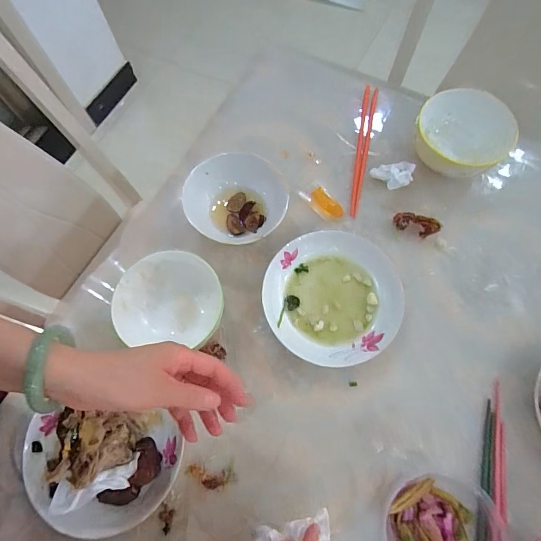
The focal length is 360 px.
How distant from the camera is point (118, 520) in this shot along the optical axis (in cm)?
37.4

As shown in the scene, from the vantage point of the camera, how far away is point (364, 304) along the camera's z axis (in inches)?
18.20

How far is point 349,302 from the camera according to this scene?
46.4 centimetres

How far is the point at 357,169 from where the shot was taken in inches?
21.10

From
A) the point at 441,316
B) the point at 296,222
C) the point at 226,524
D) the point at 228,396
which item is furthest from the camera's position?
the point at 296,222

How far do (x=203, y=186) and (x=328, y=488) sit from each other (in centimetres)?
39.8

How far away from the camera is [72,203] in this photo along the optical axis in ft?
2.376

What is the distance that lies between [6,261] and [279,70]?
1.973ft

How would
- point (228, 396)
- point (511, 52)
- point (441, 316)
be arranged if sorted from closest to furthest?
point (228, 396), point (441, 316), point (511, 52)

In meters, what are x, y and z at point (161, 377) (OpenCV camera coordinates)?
(-0.089, 0.087, 0.295)

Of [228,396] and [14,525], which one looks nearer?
[228,396]

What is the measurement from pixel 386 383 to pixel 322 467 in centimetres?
12.2

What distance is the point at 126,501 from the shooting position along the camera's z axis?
15.13 inches

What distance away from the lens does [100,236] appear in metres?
0.837

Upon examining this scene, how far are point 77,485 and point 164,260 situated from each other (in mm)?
245

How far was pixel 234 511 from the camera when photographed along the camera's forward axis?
0.395 m

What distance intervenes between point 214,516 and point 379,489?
0.596 ft

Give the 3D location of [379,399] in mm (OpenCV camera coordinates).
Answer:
(129, 152, 430)

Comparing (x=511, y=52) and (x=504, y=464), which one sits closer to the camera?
(x=504, y=464)

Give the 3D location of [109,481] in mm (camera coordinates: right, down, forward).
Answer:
(-162, 212, 366)

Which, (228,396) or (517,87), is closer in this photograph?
(228,396)

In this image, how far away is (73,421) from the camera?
1.334ft

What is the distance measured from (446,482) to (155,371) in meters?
0.330
